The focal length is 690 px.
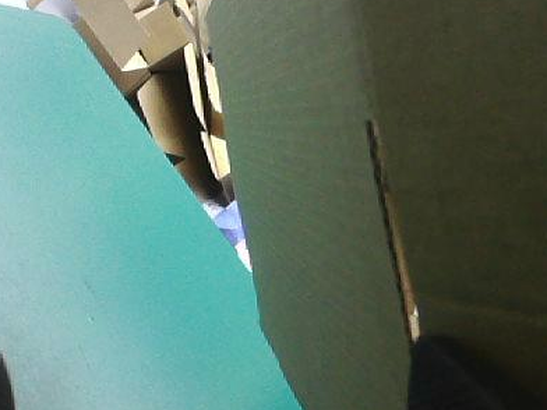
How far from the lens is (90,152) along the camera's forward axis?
809mm

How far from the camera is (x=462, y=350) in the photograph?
0.11m

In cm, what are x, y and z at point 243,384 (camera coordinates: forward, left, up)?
(73.6, 3.2, -19.2)

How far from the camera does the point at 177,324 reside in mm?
709

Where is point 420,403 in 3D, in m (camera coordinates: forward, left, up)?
(0.116, -0.024, -0.032)

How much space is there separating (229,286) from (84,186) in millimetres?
232

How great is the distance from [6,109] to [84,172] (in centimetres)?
10.8

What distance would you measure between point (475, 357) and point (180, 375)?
1.867 ft

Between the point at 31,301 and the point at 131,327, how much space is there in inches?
4.67

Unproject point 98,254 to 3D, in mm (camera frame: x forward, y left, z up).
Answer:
(676, 175, -50)

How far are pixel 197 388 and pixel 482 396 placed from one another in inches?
23.37

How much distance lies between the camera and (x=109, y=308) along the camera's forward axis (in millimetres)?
632

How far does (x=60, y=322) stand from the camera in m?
0.56

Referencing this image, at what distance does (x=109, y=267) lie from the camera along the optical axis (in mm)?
677

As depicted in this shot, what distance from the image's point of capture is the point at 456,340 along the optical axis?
12.0 centimetres

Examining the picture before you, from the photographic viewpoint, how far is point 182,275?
787 millimetres

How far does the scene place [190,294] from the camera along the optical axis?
0.77 meters
